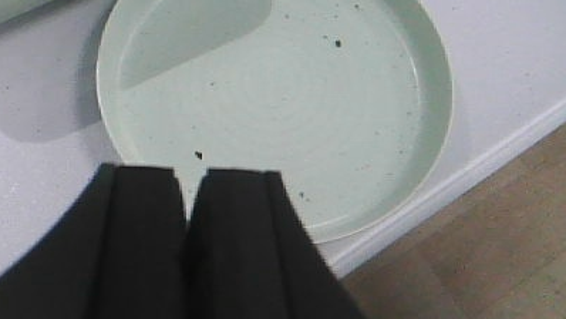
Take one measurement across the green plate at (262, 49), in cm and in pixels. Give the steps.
Physical span ≈ 18.4 cm
Edges: (107, 24), (447, 128)
Apparent span = sqrt((447 - 107)^2 + (128 - 24)^2) = 356 px
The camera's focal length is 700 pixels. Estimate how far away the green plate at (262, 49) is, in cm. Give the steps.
Distance from the camera = focal length * physical span / apparent span = 700 * 18.4 / 356 = 36.2 cm
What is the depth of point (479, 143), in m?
0.368
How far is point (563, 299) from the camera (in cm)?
106.5
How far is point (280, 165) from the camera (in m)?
0.355
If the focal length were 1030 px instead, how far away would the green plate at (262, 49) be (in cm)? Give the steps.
Distance from the camera = focal length * physical span / apparent span = 1030 * 18.4 / 356 = 53.2 cm
